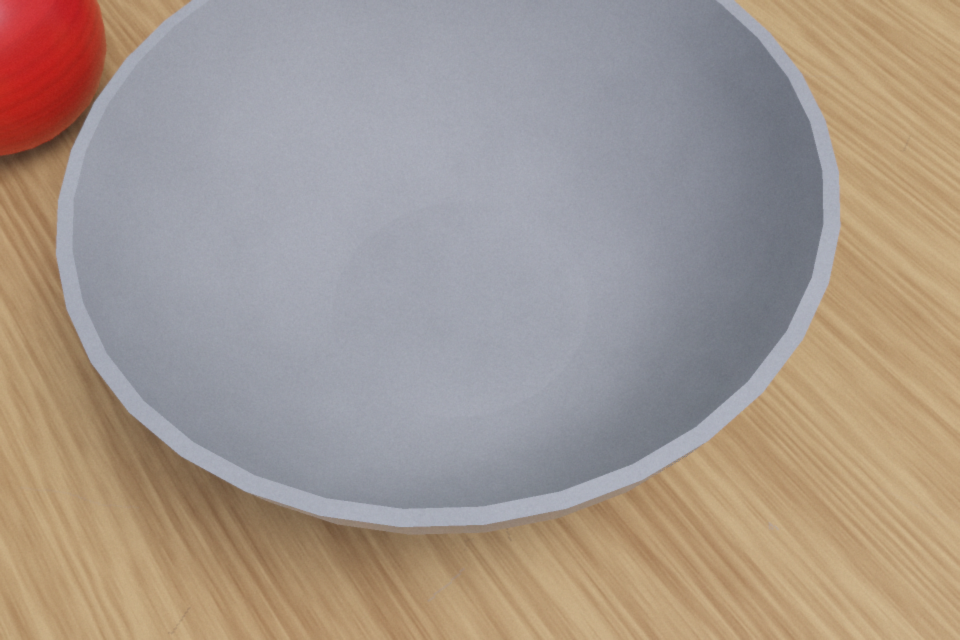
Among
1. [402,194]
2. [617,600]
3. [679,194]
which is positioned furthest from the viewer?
[402,194]

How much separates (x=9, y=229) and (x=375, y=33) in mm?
106

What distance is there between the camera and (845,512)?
216 mm

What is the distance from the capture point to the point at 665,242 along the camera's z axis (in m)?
0.239

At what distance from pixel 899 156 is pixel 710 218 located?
7.0cm

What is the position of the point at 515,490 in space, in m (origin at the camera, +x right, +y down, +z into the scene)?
(0.007, 0.033, 0.199)

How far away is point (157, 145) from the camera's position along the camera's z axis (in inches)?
8.89

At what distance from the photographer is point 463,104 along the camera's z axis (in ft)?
0.855

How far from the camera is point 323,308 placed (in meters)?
0.243

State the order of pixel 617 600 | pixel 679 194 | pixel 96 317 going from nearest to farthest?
1. pixel 96 317
2. pixel 617 600
3. pixel 679 194

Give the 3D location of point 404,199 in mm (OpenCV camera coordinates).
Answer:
(-19, -30, 259)

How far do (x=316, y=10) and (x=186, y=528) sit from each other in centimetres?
12.2

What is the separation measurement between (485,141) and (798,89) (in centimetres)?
8.3

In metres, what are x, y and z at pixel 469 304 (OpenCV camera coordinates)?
(-0.002, -0.004, 0.243)

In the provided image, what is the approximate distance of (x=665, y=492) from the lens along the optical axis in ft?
0.722

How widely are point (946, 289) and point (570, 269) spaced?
0.290ft

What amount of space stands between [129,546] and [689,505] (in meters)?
0.118

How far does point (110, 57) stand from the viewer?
29.8cm

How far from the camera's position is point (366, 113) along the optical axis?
0.847ft

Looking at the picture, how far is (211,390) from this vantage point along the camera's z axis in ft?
0.686

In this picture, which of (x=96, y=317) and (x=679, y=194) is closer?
(x=96, y=317)

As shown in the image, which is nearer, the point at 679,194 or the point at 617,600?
the point at 617,600

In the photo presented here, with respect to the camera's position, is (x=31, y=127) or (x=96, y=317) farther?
(x=31, y=127)
